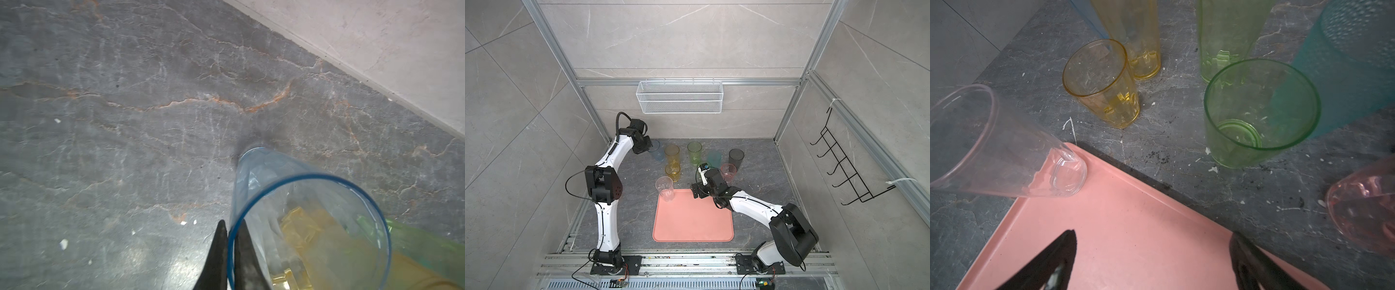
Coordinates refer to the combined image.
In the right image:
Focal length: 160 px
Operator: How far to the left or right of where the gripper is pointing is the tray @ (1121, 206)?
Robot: 3.8 cm left
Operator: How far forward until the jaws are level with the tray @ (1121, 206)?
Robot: ~9.6 cm
